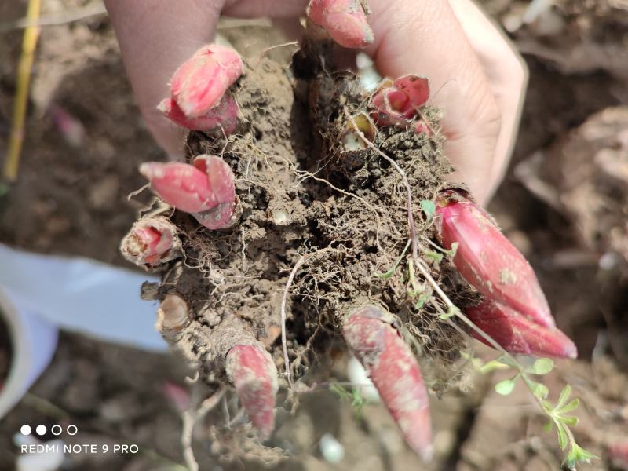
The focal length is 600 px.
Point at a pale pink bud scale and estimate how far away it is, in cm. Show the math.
Position in the image: (391, 373)
Edge pixels: (359, 308), (430, 456)
Size in the image = √((430 - 359)² + (456 - 308)²) = 164 px
True size ≈ 3.7 cm
Distance from the camera = focal length × true size / size in the image = 600 × 3.7 / 164 = 13.5 cm
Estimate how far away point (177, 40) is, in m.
0.194
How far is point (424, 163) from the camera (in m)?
0.159
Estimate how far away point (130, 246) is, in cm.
14.2
